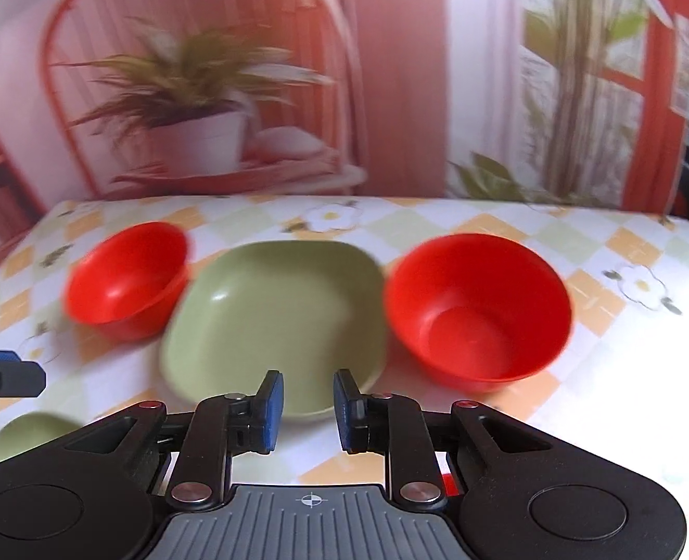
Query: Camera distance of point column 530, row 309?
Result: Close to 25.0 centimetres.
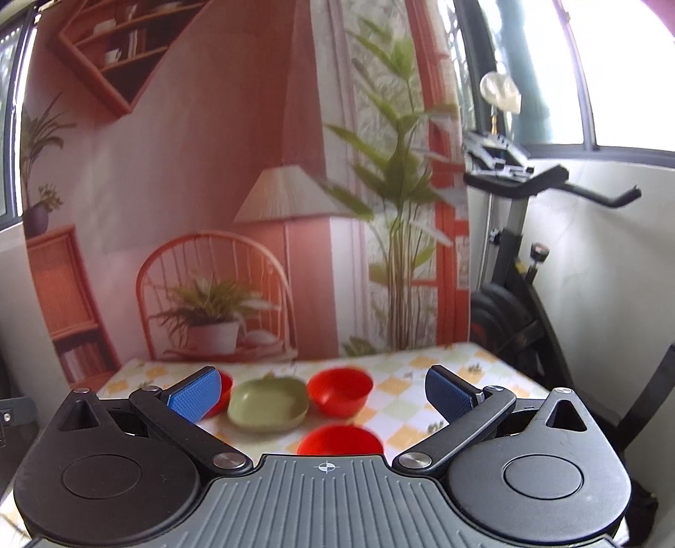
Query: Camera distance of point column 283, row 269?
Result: Close to 79.0 centimetres.
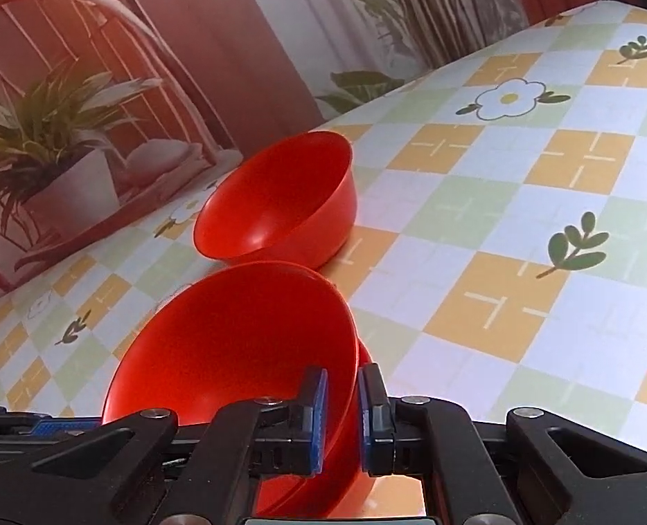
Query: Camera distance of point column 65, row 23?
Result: Close to 49.3 centimetres.
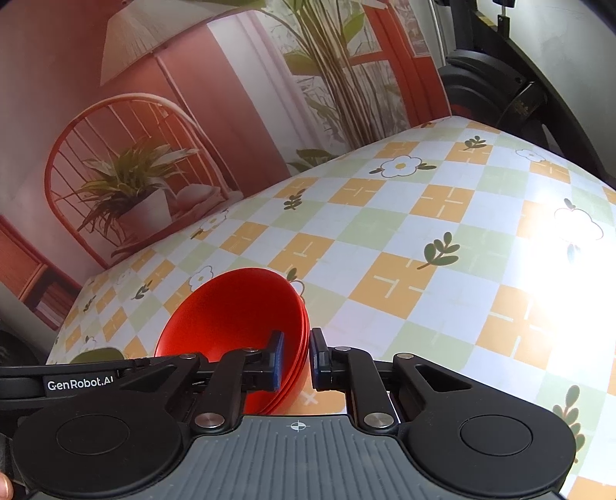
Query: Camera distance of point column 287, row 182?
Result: Close to 46.3 centimetres.
